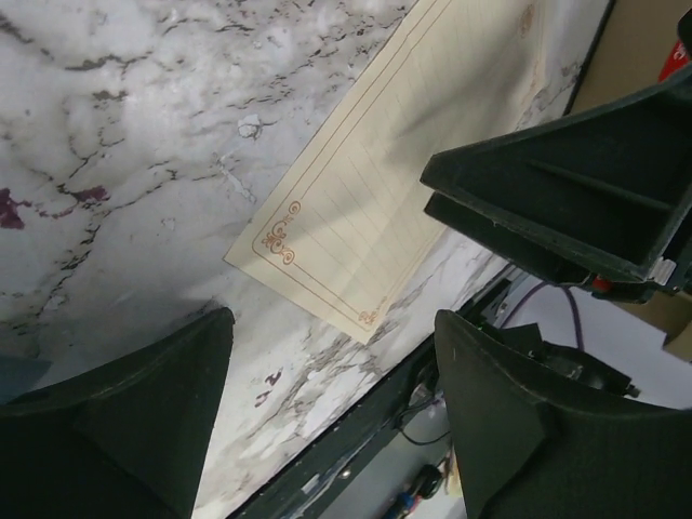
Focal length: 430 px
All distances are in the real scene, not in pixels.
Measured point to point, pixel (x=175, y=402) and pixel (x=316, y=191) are 9 cm apart.
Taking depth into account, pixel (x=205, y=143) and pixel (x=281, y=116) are 3 cm apart.
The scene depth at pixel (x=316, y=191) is 16 cm.
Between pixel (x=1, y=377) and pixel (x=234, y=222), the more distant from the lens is pixel (x=234, y=222).
